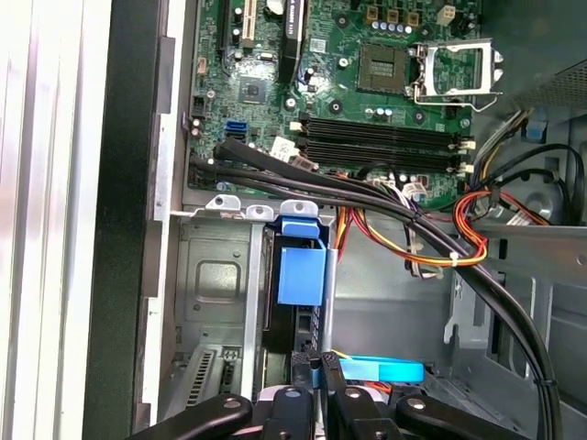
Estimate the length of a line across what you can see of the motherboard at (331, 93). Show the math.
Real size: about 21.4 cm
Edge pixels: (192, 82), (441, 103)
Size in pixels = sqrt((441 - 192)^2 + (103 - 82)^2) = 250 px
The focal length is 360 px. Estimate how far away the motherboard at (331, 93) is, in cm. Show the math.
Distance = focal length * real size / size in pixels = 360 * 21.4 / 250 = 30.8 cm
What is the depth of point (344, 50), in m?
0.311
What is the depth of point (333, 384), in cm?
12.4
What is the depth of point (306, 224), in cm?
16.4
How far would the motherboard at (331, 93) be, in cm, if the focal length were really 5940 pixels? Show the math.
Distance = focal length * real size / size in pixels = 5940 * 21.4 / 250 = 508.5 cm
